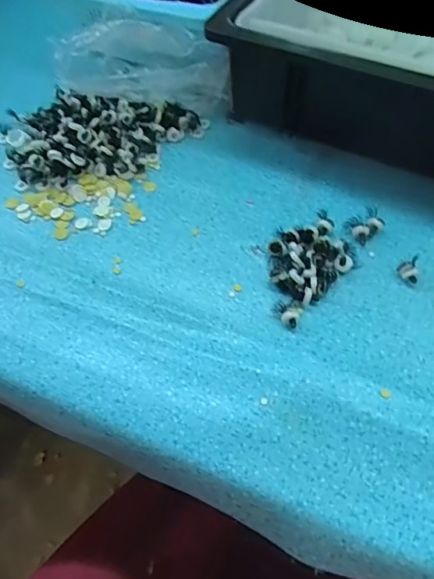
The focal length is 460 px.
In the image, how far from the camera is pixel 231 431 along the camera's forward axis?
0.28m

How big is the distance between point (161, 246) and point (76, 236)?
7.2 cm

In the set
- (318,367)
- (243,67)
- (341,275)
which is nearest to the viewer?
(318,367)

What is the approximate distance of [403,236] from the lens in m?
0.36

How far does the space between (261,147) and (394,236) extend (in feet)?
0.48

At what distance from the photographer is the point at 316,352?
0.30 meters

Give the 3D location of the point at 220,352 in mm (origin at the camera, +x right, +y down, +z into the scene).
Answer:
(2, 42, 309)

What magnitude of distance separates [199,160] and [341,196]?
0.13 m

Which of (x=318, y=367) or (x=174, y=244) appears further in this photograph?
(x=174, y=244)

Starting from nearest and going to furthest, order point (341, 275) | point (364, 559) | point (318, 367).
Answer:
point (364, 559) → point (318, 367) → point (341, 275)

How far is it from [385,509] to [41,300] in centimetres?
26.3

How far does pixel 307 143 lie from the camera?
1.383ft

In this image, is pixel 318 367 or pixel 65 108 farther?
pixel 65 108

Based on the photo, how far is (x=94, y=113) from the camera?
0.42 metres

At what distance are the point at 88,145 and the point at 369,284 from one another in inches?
10.47

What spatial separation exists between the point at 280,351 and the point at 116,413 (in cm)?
11.3

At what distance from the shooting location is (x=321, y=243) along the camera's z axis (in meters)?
0.35

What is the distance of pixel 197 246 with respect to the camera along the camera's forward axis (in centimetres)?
36.2

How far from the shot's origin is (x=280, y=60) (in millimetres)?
365

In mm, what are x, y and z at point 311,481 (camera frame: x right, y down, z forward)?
(55, 111, 266)

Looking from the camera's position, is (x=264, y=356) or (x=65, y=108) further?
(x=65, y=108)

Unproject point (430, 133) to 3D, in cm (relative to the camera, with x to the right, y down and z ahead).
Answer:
(18.0, -13.2, 38.8)

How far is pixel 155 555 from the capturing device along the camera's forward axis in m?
0.38
